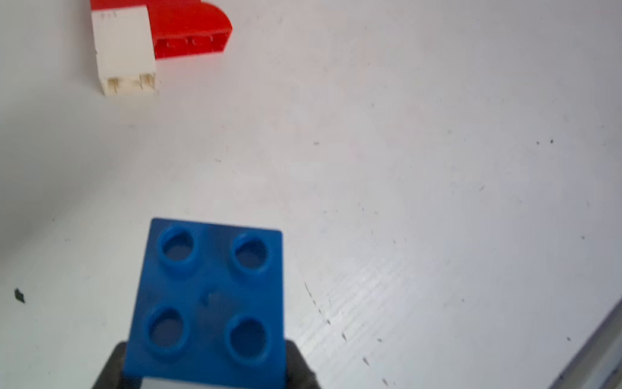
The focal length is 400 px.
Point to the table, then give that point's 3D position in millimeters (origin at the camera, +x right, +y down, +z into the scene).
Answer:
(446, 91), at (93, -71, 313)

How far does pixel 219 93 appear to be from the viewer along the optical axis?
0.248 m

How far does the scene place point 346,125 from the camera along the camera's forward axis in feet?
0.921

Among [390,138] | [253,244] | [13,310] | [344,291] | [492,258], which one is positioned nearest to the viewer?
[253,244]

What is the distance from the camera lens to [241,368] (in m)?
0.084

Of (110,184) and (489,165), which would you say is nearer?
(110,184)

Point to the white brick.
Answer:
(125, 47)

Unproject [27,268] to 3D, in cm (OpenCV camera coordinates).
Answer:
(-15.7, 4.1, 20.0)

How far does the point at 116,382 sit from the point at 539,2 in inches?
15.39

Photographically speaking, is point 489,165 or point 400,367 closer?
point 400,367

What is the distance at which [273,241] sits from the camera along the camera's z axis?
9.7cm

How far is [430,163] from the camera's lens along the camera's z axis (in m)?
0.303

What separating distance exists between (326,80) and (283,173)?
6.8 centimetres

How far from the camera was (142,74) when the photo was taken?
0.201m

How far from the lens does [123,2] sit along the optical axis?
19.7 centimetres

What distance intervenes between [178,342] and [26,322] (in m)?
0.178

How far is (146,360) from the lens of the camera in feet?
0.262

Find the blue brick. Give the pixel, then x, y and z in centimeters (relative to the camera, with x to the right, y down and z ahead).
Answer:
(209, 307), at (-2.2, 2.2, 8.7)

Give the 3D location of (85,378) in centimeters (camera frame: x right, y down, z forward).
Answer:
(-12.3, 9.5, 21.1)

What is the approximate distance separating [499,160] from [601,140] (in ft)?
0.297
